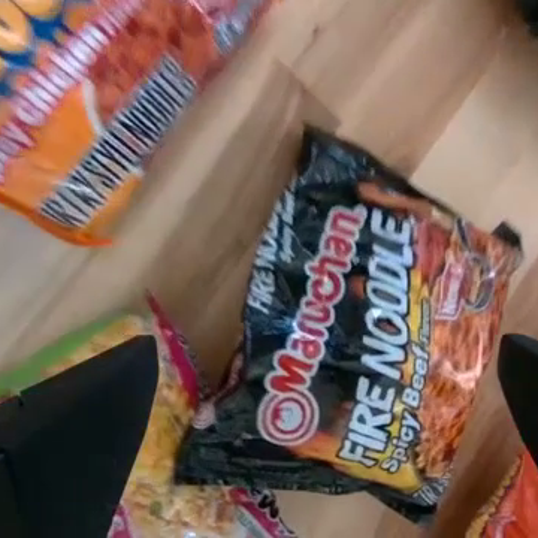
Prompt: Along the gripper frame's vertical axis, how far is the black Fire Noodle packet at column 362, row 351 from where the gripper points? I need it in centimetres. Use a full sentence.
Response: In the end effector's frame, the vertical correction needed to align with the black Fire Noodle packet at column 362, row 351 is 3.4 centimetres down.

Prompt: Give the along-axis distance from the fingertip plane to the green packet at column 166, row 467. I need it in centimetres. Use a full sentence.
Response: In the gripper's forward direction, the gap from the tips to the green packet at column 166, row 467 measures 3.9 centimetres.

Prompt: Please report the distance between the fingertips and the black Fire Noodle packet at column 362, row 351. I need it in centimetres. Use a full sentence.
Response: The gap between the jaw tips and the black Fire Noodle packet at column 362, row 351 is about 7.4 centimetres.

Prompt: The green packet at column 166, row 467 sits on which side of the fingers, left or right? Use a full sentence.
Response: To bring the tool in line with the green packet at column 166, row 467, nudge it left.

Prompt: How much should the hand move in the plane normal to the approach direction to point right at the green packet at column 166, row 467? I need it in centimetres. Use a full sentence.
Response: To center the green packet at column 166, row 467 on the tool axis, the gripper moves 5.1 centimetres left and 6.6 centimetres down.

